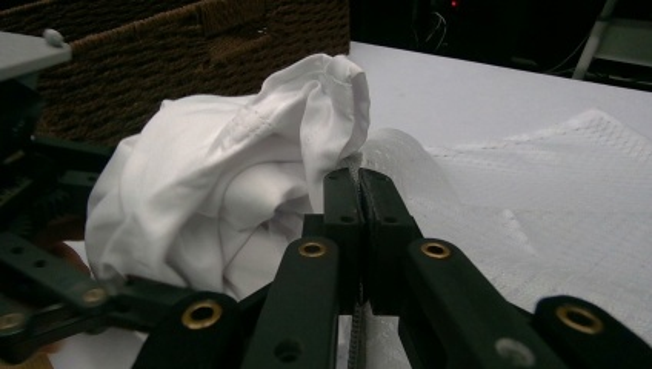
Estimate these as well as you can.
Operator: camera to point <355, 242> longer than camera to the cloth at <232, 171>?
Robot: no
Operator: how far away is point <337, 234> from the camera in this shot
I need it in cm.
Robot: 7.9 cm
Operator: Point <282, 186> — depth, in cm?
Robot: 11.9 cm
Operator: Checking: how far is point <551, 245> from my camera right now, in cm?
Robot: 21.2 cm
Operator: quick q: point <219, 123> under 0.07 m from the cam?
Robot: no
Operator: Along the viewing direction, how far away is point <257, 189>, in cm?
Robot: 11.6 cm
